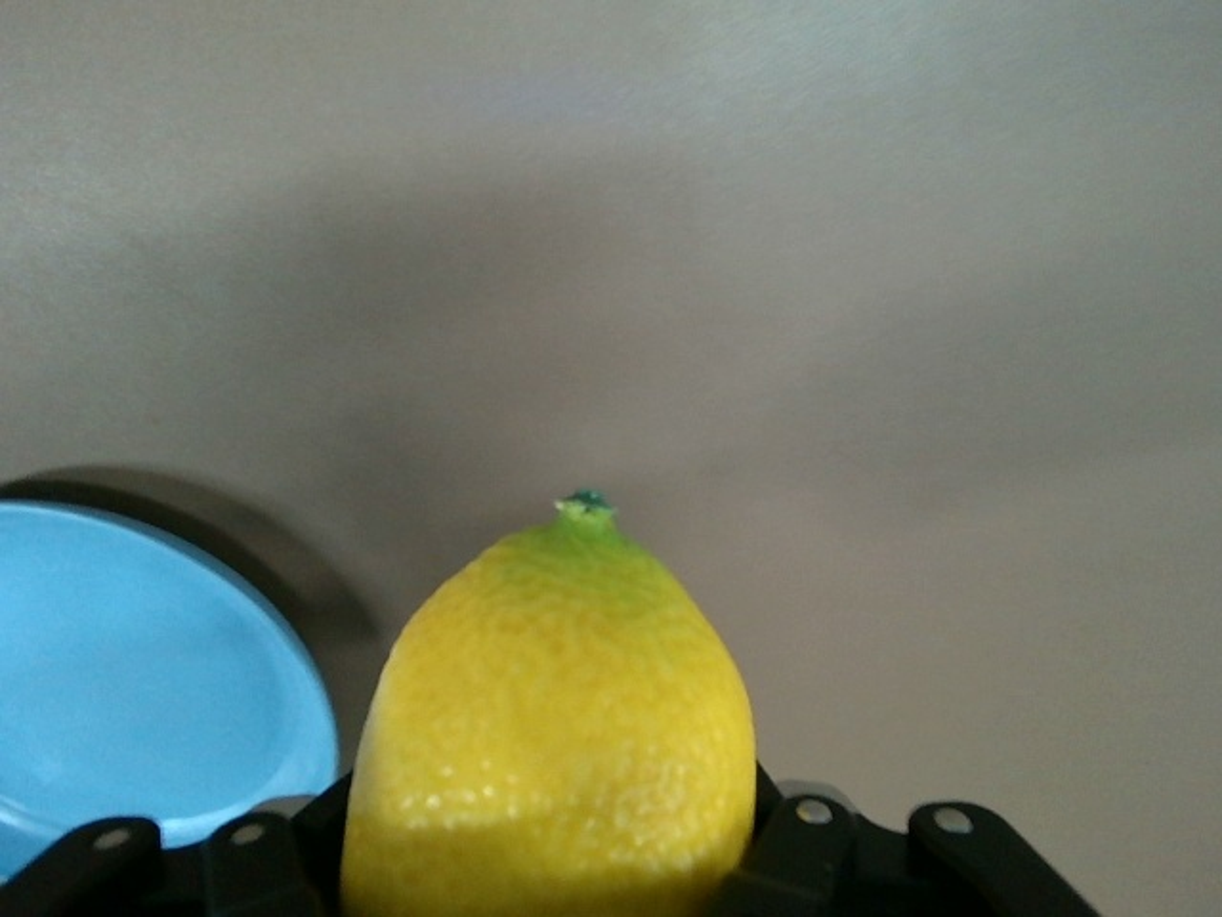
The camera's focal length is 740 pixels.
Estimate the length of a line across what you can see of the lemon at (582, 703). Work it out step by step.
Real size ≈ 5.9 cm
Edge pixels: (373, 703), (747, 703)
Size in the image = 747 - 373 = 374 px
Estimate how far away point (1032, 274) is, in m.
0.252
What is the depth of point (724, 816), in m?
0.101
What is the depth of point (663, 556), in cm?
29.6
